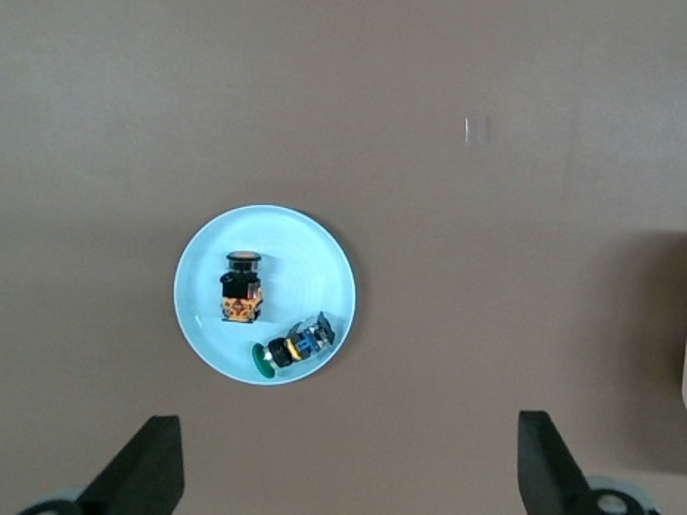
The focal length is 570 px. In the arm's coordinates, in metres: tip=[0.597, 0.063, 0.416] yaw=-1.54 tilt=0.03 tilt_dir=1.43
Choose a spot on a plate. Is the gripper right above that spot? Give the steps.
Plate: pixel (307, 278)
Going straight down, the gripper lands at: (392, 236)
Error right in the image ≈ -0.088 m
Error up in the image ≈ -0.042 m
Image right, in the arm's axes = (cos(yaw), sin(yaw)) = (cos(-1.54), sin(-1.54)) = (0.031, -1.000)
Image up, in the arm's axes = (-sin(yaw), cos(yaw)) = (1.000, 0.031)
Move = error right · image right + error up · image up = -0.088 · (0.031, -1.000) + (-0.042) · (1.000, 0.031) = (-0.045, 0.087) m
New position = tip + move = (0.597, 0.063) + (-0.045, 0.087) = (0.552, 0.150) m
Distance to move = √((-0.045)² + 0.087²) = 0.098 m
Lined up (within 0.02 m)? 0.098 ≥ 0.02, so no
